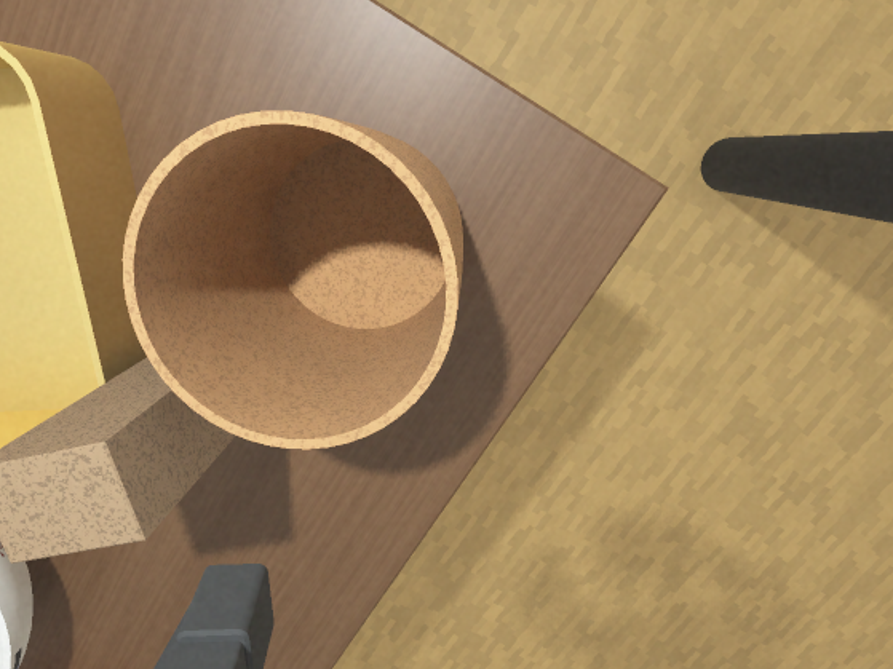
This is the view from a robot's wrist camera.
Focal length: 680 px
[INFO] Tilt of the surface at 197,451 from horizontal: 90°
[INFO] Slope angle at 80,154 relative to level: 90°
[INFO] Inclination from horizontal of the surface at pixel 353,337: 88°
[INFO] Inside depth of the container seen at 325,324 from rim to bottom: 159 mm
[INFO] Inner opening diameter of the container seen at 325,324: 115 mm
